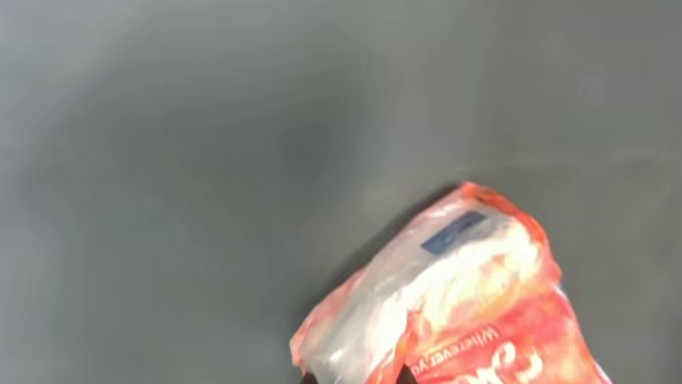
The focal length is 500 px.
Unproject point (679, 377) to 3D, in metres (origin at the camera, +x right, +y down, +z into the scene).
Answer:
(0.088, 0.048, 0.123)

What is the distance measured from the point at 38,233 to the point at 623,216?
11.8 cm

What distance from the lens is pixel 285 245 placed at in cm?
9.6

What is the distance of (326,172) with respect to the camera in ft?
0.31

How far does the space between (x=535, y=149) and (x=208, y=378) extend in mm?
82

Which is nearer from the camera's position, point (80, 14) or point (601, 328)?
point (80, 14)

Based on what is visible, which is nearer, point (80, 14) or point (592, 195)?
point (80, 14)

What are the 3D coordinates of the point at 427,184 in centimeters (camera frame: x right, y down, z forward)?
(1.7, -0.1, 9.8)

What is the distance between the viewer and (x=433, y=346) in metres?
0.09

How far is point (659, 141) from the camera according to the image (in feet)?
0.34

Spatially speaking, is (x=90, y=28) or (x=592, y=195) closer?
(x=90, y=28)

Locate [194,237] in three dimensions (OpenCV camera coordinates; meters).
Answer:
(-0.027, 0.009, 0.092)

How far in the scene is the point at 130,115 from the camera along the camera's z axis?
0.08m

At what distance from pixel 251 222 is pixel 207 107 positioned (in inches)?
0.87

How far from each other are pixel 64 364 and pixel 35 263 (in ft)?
0.07

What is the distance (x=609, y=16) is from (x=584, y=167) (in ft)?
0.10

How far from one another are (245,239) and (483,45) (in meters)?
0.06

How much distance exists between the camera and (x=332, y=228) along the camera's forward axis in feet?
0.32

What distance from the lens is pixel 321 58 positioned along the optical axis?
0.288 feet

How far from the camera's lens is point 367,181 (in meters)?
0.10

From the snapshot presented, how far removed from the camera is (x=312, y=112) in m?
0.09
